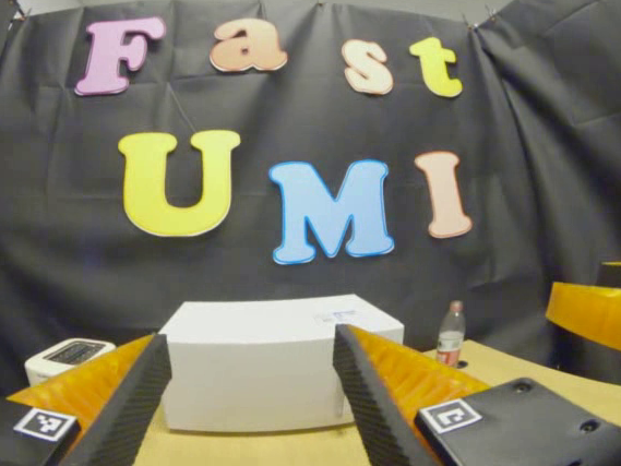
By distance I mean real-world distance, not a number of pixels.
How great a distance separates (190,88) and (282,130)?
32.6cm

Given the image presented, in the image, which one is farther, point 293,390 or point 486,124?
point 486,124

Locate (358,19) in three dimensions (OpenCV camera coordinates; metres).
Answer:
(0.232, -0.919, 1.115)

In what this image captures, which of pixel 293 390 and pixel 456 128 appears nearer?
pixel 293 390

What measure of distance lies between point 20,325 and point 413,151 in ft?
4.486

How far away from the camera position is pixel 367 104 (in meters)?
1.064

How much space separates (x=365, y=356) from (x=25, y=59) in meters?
1.370

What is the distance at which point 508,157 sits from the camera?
1151 millimetres

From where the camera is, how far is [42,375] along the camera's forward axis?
0.452m

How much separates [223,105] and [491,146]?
0.991 metres

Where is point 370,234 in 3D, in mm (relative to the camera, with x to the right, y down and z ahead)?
(177, 7, 1021)

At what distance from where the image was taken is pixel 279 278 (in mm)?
952

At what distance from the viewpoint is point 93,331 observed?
2.589 ft

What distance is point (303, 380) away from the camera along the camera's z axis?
0.583 meters

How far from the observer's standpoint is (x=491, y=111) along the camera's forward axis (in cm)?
117.8

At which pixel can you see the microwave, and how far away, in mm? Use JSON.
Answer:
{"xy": [262, 366], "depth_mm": 563}

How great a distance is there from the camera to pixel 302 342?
1.887 feet

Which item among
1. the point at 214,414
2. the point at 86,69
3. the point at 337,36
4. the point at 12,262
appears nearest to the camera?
the point at 214,414
